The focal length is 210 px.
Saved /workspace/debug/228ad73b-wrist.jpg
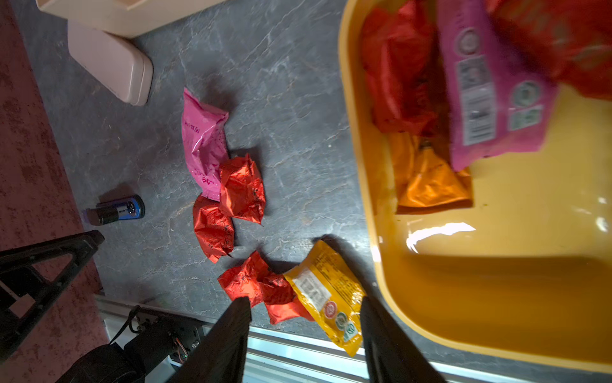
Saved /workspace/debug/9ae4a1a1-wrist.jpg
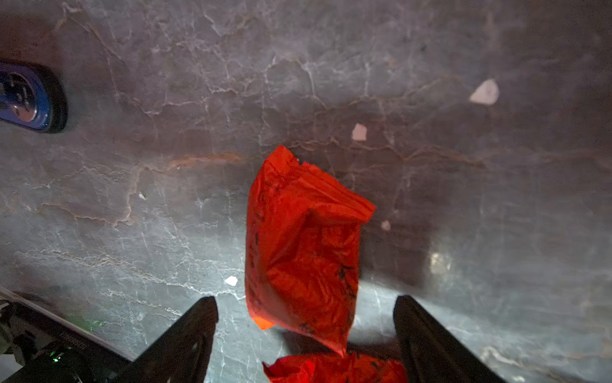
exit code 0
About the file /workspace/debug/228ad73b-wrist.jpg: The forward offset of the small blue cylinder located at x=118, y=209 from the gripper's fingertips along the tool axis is 249 millimeters.
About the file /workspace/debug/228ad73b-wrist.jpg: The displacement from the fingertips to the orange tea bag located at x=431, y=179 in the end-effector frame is 96 millimeters right, 22 millimeters up and 86 millimeters forward.
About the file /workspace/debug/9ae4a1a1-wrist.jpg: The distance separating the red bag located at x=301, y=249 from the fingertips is 26 millimeters.
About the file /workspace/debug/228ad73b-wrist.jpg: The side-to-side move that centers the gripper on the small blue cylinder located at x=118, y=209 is 317 millimeters left.
